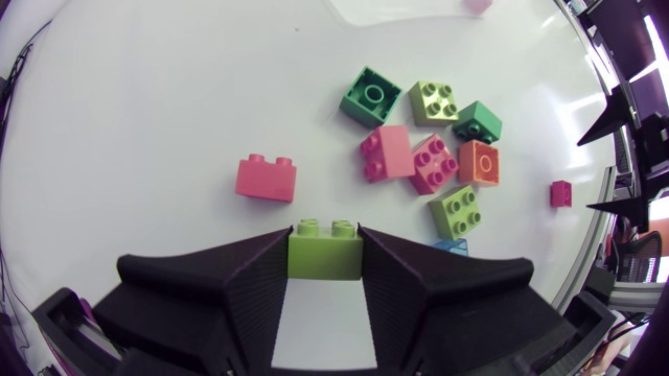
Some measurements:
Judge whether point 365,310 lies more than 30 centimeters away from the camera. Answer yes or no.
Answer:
no
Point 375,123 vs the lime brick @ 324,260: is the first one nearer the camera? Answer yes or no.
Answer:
no
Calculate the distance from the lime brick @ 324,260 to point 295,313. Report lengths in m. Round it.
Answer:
about 0.08 meters
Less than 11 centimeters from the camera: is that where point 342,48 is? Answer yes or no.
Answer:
no
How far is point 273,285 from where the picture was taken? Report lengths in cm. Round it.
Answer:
about 7 centimeters
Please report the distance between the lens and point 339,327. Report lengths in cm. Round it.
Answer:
about 14 centimeters
